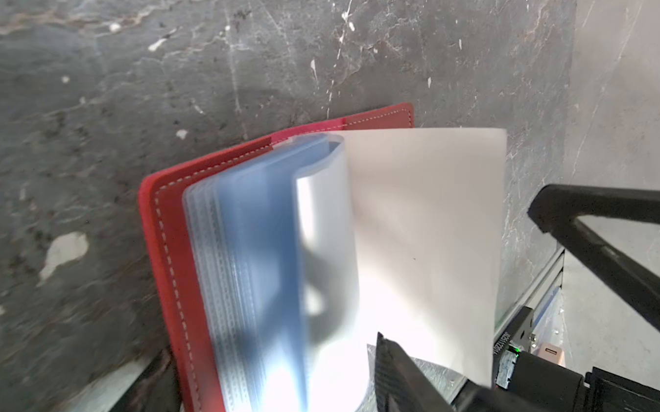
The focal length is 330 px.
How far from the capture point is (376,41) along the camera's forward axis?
0.169 metres

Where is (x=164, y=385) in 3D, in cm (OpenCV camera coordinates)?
(-4.3, 4.3, 8.2)

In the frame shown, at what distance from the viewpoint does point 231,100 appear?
11.2 cm

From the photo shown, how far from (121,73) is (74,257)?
5.0cm

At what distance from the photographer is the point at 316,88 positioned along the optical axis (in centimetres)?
14.2

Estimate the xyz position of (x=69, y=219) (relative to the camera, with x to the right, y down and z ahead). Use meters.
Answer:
(-0.071, 0.004, 0.080)

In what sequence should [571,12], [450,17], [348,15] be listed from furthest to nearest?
1. [571,12]
2. [450,17]
3. [348,15]

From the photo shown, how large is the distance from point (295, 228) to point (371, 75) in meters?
0.105

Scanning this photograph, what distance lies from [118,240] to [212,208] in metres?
0.032

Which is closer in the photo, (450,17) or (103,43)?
(103,43)

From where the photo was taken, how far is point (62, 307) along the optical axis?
8.2cm

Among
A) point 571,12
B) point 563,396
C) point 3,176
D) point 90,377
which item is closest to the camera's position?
point 3,176

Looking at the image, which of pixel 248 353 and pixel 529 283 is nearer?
pixel 248 353

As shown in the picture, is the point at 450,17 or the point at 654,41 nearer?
the point at 450,17

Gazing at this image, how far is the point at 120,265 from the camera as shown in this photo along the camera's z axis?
0.091 metres

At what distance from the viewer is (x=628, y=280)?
0.153 meters

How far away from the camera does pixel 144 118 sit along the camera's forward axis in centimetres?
9.0

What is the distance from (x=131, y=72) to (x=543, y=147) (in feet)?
1.574

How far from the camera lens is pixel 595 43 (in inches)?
20.82

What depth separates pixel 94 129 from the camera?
8.1 cm

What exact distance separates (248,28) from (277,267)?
80 mm

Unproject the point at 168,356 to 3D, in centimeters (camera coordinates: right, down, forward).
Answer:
(-4.5, 3.8, 8.7)

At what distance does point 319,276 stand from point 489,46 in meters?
0.260
